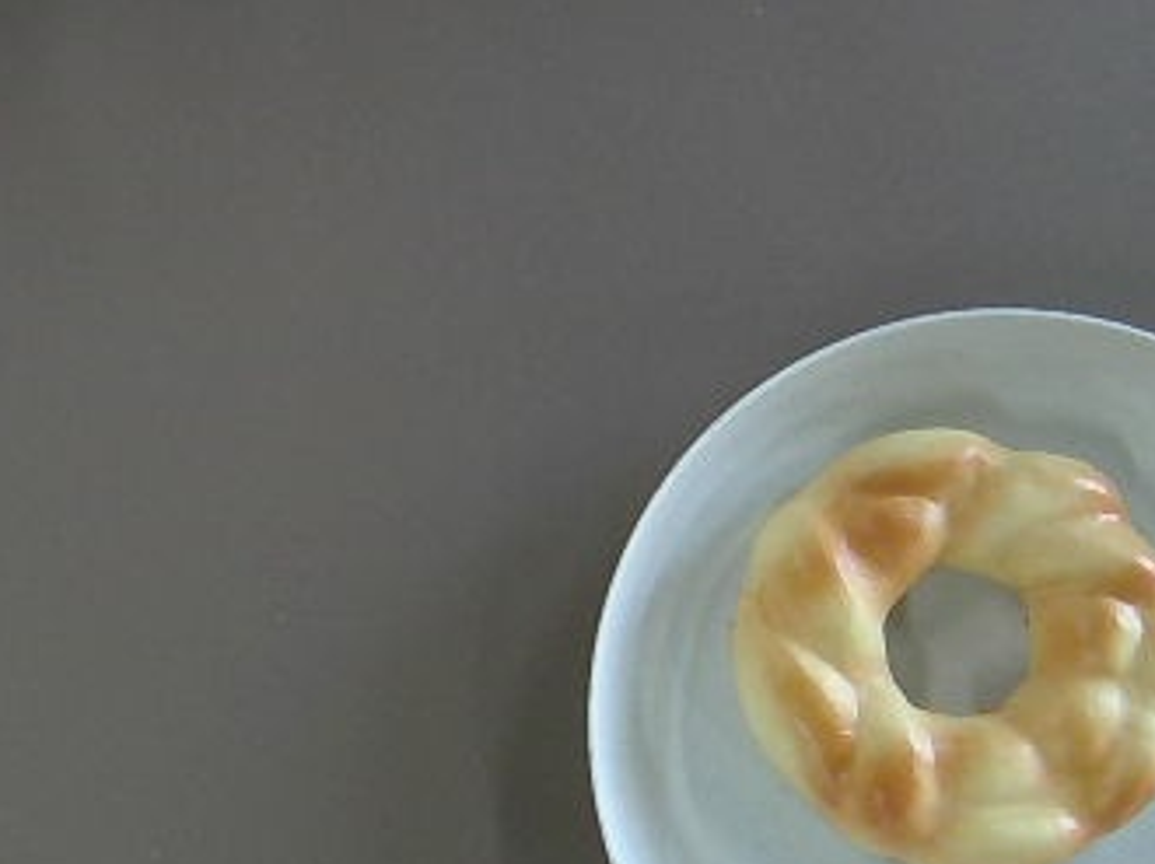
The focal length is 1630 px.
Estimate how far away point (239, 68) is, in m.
0.43
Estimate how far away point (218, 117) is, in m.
0.42
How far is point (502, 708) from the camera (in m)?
0.39
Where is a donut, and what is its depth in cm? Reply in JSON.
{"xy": [995, 792], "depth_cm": 35.9}
